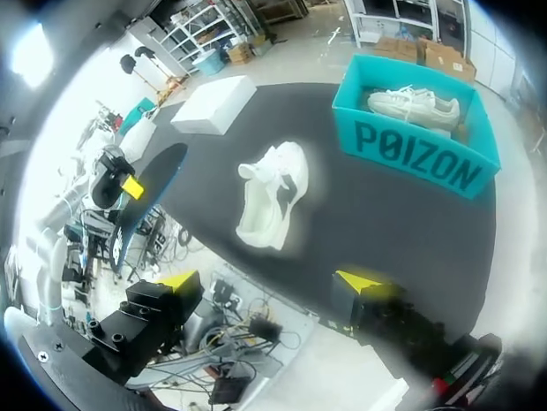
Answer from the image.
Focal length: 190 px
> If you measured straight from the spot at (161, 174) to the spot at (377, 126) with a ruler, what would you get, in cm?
Approximately 41.0cm.
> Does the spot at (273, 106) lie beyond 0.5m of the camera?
Yep.
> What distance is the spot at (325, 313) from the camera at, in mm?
346mm.
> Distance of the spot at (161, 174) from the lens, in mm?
Looks like 261mm.
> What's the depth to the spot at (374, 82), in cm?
I'd say 43.8cm.
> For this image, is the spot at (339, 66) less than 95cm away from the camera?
Nope.
